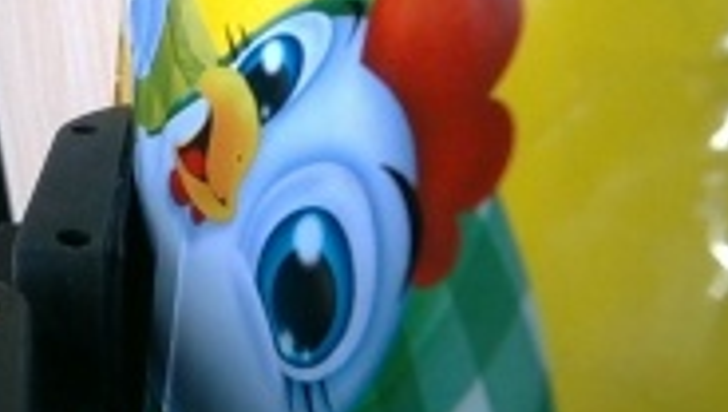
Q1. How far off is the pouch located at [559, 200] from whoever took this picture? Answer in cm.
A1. 5.7 cm.

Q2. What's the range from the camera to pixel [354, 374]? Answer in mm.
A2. 68 mm.

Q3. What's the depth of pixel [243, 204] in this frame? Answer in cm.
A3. 7.5 cm.

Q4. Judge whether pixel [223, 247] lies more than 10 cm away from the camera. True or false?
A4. False.

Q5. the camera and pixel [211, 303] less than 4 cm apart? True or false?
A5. False.

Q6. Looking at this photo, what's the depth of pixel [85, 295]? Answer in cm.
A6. 8.4 cm.

